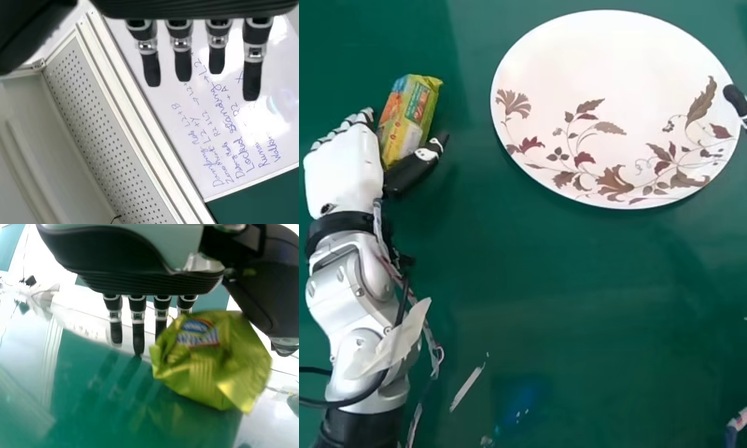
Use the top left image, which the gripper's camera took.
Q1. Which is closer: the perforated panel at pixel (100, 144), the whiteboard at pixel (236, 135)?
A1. The whiteboard.

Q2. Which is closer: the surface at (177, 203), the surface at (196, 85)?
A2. The surface at (196, 85).

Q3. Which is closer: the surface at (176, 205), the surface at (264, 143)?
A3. The surface at (264, 143).

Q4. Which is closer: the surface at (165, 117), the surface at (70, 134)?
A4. The surface at (165, 117).

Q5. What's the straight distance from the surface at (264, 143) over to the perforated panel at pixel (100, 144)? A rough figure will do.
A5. 584 mm.

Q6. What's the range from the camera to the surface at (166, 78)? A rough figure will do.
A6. 820 mm.

